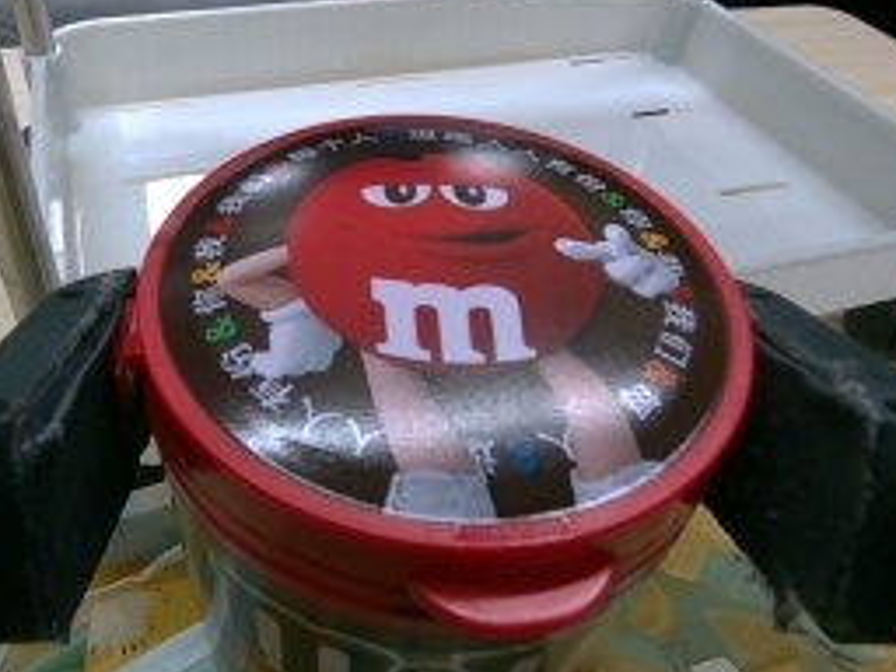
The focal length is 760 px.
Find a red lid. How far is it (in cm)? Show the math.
Pixel: (442, 316)
Edge pixels: (140, 301), (734, 433)
Apparent size = √((734 − 140)² + (433 − 301)²) = 608 px
Real size ≈ 5.7 cm
Distance from the camera = focal length × real size / apparent size = 760 × 5.7 / 608 = 7.1 cm
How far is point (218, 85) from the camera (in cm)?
35.0
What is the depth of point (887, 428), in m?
0.065
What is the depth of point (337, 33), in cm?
35.5
